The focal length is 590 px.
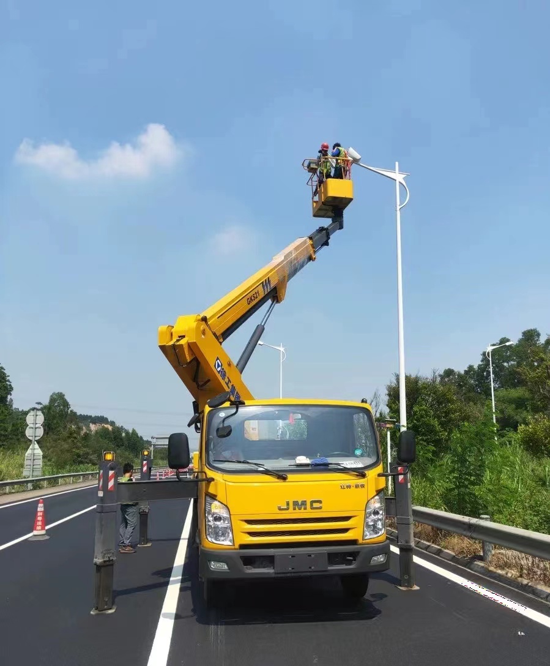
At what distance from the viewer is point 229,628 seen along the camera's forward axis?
5508mm

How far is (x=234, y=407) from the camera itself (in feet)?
21.1

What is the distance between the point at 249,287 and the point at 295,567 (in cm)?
653

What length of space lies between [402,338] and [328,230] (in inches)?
154

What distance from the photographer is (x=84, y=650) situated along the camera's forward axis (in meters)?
4.95

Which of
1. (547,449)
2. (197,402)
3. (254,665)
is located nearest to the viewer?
(254,665)

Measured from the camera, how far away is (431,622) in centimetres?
556

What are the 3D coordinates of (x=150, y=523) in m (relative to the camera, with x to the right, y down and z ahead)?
(-3.37, 5.16, 16.09)

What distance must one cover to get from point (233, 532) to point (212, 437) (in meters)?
1.10

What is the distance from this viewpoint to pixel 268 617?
5824 millimetres

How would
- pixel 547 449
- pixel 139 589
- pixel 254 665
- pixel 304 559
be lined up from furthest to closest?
pixel 547 449
pixel 139 589
pixel 304 559
pixel 254 665

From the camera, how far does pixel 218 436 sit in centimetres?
627

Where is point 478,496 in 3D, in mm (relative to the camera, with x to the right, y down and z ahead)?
(3411, 2740, 9922)

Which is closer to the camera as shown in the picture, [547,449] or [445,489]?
[445,489]

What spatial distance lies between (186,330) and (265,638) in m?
5.02

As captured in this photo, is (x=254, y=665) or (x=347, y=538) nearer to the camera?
(x=254, y=665)

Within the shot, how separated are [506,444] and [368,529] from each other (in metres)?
7.84

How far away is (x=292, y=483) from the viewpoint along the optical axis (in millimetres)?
5680

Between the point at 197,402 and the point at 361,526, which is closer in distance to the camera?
the point at 361,526

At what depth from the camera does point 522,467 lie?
35.9ft

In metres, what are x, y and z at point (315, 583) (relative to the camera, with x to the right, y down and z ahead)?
(0.51, 3.13, 7.40)

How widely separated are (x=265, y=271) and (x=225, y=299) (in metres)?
1.47

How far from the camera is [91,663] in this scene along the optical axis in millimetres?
4617
